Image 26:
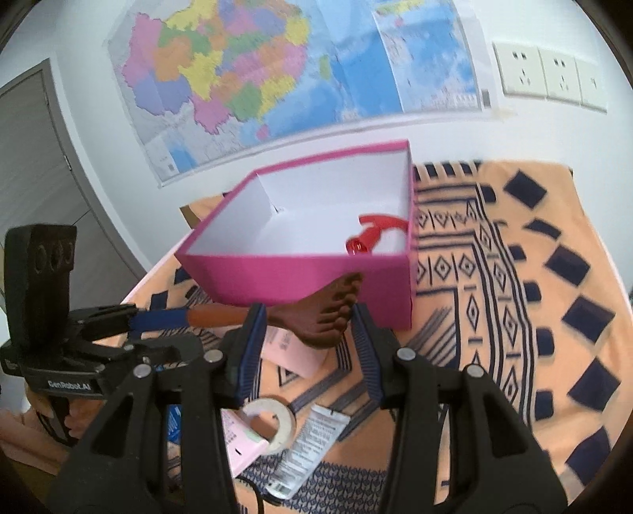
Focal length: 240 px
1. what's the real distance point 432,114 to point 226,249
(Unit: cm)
39.7cm.
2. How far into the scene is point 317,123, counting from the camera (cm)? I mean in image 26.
39.4cm.
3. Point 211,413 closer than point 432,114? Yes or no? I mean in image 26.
Yes.
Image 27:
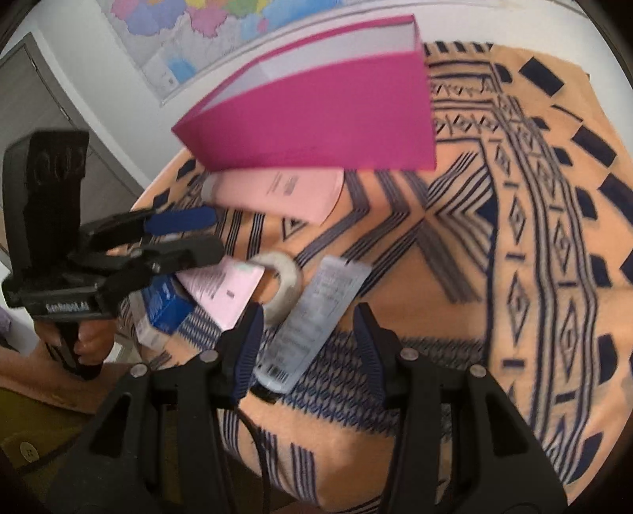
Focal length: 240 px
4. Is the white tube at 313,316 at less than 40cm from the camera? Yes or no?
Yes.
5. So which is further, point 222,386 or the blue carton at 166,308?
The blue carton at 166,308.
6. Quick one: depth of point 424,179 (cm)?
17.6cm.
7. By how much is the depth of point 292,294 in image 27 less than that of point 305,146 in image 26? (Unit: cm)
27.6cm.
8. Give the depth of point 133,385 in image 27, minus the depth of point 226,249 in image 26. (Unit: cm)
-33.1cm.
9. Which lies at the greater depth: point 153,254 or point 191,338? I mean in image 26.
Point 153,254.
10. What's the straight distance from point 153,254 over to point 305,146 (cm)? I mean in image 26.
117.2cm.
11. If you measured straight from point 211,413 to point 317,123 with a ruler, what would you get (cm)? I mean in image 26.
43.6cm.
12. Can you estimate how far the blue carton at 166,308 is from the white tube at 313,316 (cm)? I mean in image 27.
12.6cm.
